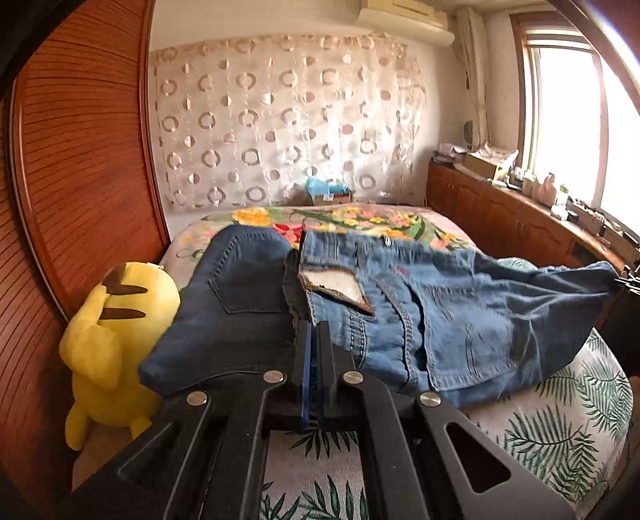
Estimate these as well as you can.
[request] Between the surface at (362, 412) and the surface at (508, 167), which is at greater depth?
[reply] the surface at (508, 167)
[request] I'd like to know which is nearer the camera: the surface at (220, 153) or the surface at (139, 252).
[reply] The surface at (139, 252) is nearer the lens.
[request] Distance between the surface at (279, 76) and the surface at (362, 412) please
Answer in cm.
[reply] My estimate is 197 cm.
